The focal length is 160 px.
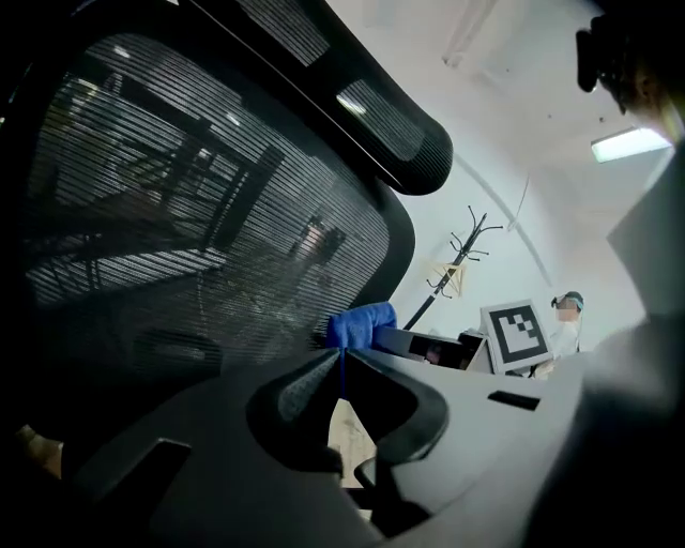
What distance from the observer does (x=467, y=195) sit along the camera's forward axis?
115.2cm

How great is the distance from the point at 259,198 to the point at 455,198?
62.78 inches

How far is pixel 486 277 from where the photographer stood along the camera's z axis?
4.161ft

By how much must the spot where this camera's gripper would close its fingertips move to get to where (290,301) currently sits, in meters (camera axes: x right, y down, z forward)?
(-0.066, -0.018, 0.070)

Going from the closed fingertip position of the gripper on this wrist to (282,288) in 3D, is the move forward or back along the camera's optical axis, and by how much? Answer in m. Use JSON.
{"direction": "forward", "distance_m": 0.058}

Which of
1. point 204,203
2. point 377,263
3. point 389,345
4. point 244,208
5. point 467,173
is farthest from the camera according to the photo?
point 467,173

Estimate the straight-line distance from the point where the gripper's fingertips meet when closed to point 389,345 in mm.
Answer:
86

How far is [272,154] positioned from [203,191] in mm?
63

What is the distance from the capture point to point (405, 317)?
1.336 m

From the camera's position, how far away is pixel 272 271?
15.5 centimetres

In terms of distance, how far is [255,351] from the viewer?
16.8cm

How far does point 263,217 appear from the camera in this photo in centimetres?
13.1

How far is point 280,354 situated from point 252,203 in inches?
7.27

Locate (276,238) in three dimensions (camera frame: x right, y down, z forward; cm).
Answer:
(-6.1, -3.1, 14.6)

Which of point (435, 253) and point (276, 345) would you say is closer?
point (276, 345)

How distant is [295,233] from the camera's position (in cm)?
15.7

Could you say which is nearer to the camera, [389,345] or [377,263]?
[389,345]

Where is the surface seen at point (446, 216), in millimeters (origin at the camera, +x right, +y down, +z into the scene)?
(900, -463, 1199)

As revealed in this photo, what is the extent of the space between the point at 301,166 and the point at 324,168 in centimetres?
2.6

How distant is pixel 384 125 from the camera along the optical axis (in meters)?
0.144

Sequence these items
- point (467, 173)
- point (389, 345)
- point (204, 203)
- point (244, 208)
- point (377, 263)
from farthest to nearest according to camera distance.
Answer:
point (467, 173), point (377, 263), point (389, 345), point (244, 208), point (204, 203)

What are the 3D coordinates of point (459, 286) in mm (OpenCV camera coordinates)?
(895, 117, 1060)

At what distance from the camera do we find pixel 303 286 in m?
0.186

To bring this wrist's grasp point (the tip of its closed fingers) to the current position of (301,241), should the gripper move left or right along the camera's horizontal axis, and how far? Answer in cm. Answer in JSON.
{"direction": "left", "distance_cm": 4.9}

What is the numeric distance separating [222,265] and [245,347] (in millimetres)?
99

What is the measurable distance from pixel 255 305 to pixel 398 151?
237mm
